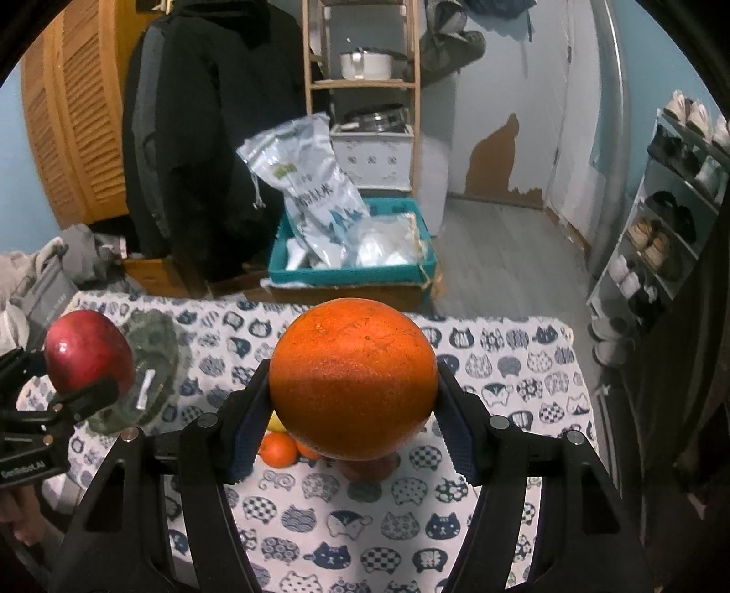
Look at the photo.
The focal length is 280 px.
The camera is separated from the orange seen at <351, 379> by 8 centimetres.
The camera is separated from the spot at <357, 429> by 8 centimetres.
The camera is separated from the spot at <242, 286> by 89 centimetres.
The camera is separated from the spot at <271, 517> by 24 centimetres.
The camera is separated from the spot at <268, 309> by 44 centimetres.
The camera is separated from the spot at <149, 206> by 59 centimetres.
